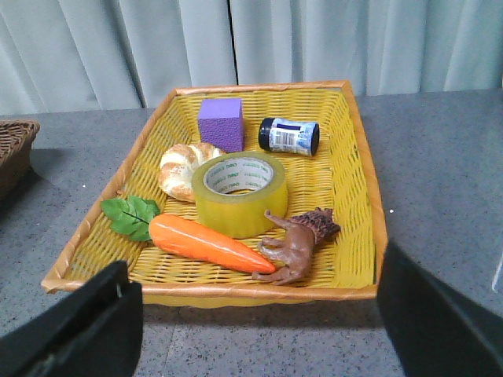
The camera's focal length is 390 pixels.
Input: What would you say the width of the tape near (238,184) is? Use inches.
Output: Looks like 4.1 in.
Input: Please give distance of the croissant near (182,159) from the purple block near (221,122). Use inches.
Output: The distance is about 3.3 in.
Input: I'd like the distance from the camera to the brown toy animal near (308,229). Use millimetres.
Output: I'd say 394 mm.
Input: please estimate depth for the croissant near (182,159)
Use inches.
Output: I'd estimate 19.6 in.
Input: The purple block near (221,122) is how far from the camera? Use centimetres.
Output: 54.2 cm, roughly.
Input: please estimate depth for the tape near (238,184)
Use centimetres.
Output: Depth: 50.4 cm.
